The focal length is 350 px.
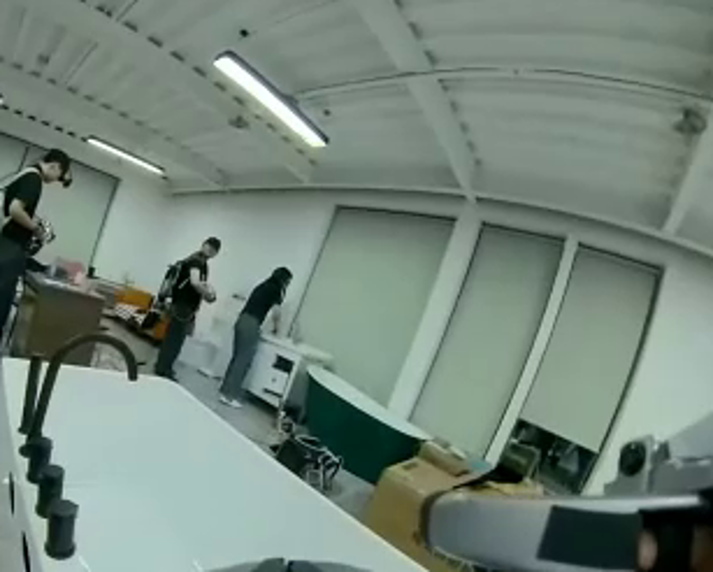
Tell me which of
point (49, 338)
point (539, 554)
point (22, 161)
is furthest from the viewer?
point (22, 161)

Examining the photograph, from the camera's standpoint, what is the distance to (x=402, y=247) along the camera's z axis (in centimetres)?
403.2

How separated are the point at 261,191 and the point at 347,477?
4.295 m

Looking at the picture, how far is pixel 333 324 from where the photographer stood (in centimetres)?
411.0

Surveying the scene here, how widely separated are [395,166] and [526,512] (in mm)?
4202

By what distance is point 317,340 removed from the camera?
13.563 ft

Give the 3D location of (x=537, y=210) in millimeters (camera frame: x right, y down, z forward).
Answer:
(1755, -784, 3455)

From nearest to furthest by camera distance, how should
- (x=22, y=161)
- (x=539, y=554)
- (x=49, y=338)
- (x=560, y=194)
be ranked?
(x=539, y=554) → (x=49, y=338) → (x=560, y=194) → (x=22, y=161)

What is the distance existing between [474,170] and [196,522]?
3.625 m

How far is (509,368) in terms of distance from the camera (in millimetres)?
3129

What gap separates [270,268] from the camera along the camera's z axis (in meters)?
4.719

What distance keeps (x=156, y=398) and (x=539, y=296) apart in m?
3.244

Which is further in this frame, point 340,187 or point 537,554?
point 340,187

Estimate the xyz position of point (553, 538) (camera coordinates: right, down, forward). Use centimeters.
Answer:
(6.6, 7.3, 8.7)

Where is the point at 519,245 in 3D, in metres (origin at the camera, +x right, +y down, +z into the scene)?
(1.582, -0.439, 3.492)

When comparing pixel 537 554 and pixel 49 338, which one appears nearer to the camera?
pixel 537 554

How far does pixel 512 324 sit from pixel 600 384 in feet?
3.090

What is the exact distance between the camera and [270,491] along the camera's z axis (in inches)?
35.66

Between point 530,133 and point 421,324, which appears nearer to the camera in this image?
point 530,133

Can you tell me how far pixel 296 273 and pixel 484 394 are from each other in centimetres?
264.4

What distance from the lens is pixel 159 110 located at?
396.8 centimetres

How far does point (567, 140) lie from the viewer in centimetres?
265.7

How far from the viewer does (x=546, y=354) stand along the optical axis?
305.3 cm
